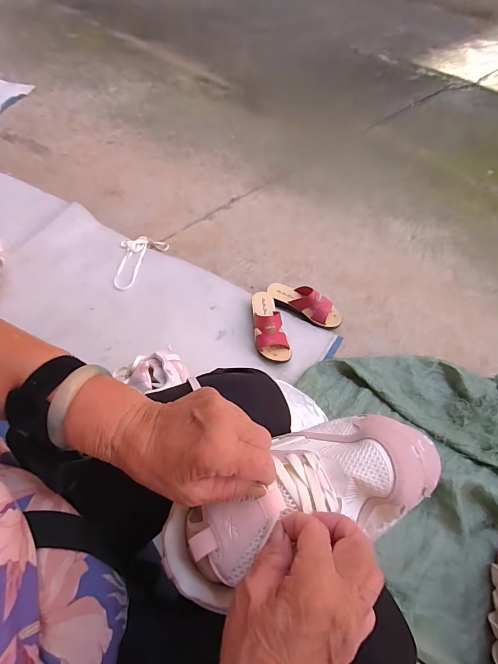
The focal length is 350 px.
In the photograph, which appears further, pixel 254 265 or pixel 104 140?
pixel 104 140

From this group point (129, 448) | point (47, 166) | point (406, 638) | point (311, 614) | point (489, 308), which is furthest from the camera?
point (47, 166)

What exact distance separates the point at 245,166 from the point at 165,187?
0.335m

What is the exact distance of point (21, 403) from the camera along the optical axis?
23.8 centimetres

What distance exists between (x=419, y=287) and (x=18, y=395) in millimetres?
1138

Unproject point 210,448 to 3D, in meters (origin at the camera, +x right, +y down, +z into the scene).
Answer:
(-0.024, 0.074, 0.211)

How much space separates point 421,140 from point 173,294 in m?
1.339

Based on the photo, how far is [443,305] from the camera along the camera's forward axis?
1.098 metres

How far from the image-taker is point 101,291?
3.446 ft

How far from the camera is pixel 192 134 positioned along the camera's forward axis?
5.715 ft

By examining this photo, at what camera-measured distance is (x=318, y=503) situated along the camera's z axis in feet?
0.849

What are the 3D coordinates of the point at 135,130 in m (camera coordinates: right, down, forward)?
(-0.513, -0.899, 1.591)

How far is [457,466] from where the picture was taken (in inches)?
30.95

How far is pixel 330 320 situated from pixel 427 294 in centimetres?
36.3

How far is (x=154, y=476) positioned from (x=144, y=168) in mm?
1489

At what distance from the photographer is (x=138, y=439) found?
22.8 cm

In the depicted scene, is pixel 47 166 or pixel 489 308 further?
pixel 47 166

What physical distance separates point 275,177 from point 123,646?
57.29 inches

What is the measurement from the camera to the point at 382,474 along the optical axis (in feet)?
0.877

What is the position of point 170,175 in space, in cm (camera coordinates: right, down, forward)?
(-32.1, -62.5, 142.6)

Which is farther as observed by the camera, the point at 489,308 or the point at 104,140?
the point at 104,140

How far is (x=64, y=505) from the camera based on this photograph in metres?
0.288

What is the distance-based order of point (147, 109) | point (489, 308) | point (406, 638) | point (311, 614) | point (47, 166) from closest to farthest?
1. point (311, 614)
2. point (406, 638)
3. point (489, 308)
4. point (47, 166)
5. point (147, 109)
